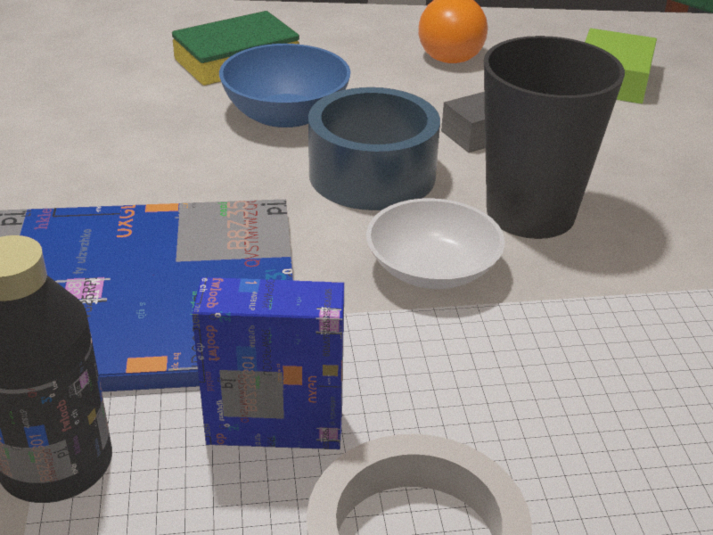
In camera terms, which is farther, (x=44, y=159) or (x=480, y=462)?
(x=44, y=159)

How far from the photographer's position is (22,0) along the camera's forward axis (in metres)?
0.97

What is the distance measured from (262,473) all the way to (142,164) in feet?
1.04

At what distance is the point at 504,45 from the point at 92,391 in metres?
0.35

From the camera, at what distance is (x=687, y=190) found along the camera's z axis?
0.72m

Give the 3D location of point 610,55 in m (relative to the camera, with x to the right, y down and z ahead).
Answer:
(0.164, -0.137, 0.636)

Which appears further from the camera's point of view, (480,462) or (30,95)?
(30,95)

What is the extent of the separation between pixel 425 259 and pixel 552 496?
0.20m

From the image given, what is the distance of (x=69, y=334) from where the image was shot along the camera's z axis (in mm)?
438

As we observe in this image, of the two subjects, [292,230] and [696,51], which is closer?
[292,230]

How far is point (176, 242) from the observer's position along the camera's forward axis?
2.074ft

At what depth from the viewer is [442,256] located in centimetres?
64.1

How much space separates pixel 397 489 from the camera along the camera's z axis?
49.2 cm

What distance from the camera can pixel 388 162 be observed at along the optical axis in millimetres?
668

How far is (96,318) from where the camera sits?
57.1 cm

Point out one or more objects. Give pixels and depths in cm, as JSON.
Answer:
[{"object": "box", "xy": [270, 362], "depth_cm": 47.4}, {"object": "cup", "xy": [544, 129], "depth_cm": 60.6}, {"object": "bowl", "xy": [282, 81], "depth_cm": 82.1}]

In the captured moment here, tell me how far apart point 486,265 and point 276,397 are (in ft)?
0.58

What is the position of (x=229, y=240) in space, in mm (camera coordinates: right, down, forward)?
(-82, -18, 636)
